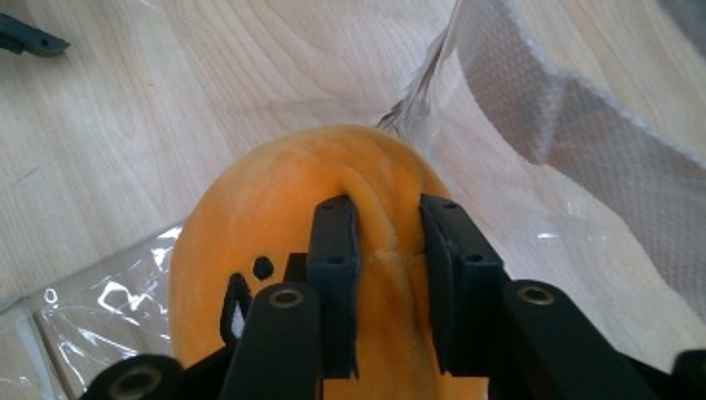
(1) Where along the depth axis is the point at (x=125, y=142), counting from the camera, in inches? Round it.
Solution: It's roughly 9 in from the lens.
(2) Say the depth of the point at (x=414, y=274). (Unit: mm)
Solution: 93 mm or so.
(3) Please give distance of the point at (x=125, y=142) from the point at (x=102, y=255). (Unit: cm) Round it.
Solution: approx 7 cm
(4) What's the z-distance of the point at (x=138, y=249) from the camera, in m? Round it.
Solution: 0.23 m from the camera.
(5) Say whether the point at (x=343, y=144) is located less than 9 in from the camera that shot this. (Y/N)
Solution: Y
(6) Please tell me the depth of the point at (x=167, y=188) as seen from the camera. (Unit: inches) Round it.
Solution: Close to 9 in.
